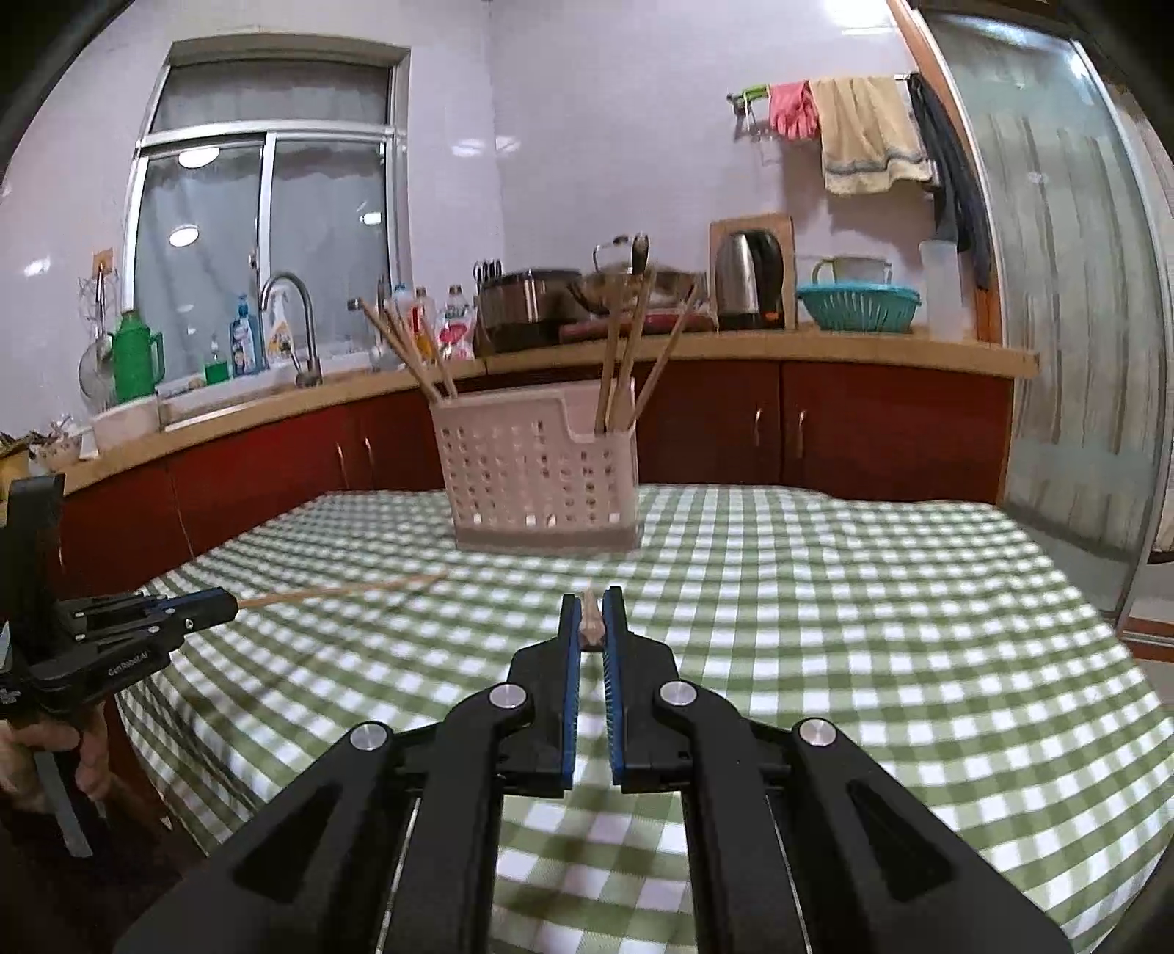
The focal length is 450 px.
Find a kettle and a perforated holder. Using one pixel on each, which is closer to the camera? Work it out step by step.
Kettle: pixel (748, 263), depth ~ 79.2 cm
Perforated holder: pixel (532, 478), depth ~ 39.2 cm
Comparison: 39.2 < 79.2
Closer to the camera: perforated holder
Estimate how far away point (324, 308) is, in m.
1.36
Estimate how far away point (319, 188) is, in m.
1.22
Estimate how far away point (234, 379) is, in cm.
102.2
